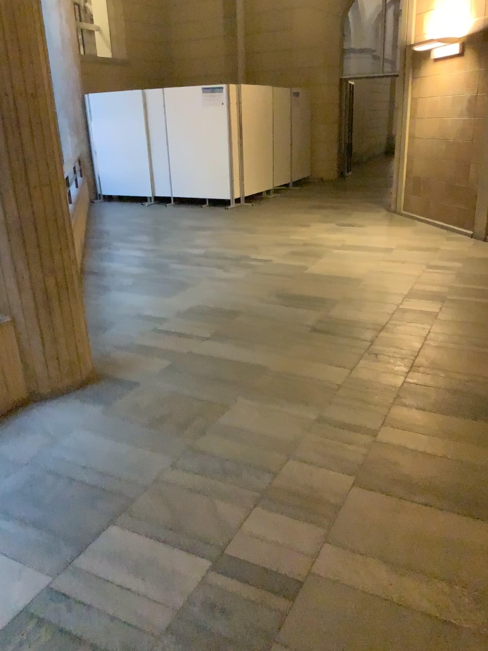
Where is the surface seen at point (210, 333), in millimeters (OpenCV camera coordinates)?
(-225, 104, 3805)

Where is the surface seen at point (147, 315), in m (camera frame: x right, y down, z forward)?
(-0.74, -0.02, 4.16)

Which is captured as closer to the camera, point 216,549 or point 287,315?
point 216,549

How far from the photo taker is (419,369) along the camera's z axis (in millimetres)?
3188

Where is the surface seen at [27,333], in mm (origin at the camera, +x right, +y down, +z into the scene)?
(-1142, 78, 2871)

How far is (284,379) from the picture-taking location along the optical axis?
3.13 m

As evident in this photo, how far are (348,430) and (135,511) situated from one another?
42.3 inches

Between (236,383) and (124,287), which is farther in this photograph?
(124,287)

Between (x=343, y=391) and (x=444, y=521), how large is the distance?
105 centimetres

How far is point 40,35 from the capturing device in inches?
99.7

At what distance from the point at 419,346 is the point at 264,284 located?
5.50ft

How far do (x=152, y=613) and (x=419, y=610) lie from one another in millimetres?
812

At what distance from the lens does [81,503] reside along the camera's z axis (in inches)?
84.4

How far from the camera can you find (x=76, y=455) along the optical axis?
246 centimetres

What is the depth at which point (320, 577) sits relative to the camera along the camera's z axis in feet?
5.79

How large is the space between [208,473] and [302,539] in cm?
55

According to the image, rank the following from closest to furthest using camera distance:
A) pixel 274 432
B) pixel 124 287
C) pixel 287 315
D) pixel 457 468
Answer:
pixel 457 468, pixel 274 432, pixel 287 315, pixel 124 287

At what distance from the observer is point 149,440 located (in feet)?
8.42

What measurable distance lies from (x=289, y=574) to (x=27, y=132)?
7.41 feet

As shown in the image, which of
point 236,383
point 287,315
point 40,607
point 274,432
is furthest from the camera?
point 287,315

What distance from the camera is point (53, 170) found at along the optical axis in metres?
2.71

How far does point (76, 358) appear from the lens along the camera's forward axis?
3068 mm

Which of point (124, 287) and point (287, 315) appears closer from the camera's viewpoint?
point (287, 315)
